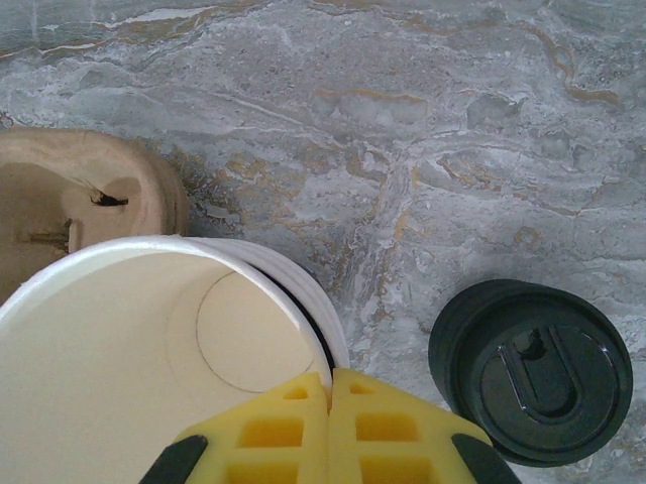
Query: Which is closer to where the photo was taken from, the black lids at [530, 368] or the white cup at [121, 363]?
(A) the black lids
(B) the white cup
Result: B
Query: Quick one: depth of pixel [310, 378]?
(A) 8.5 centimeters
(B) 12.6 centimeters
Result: A
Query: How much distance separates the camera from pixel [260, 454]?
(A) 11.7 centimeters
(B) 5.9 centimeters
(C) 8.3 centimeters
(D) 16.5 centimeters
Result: B
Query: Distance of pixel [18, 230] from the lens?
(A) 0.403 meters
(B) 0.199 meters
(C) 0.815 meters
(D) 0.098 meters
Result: B
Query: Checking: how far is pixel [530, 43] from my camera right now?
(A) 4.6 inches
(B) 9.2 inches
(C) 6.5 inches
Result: B
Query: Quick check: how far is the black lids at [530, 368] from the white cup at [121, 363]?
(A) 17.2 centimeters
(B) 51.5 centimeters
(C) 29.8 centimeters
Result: A
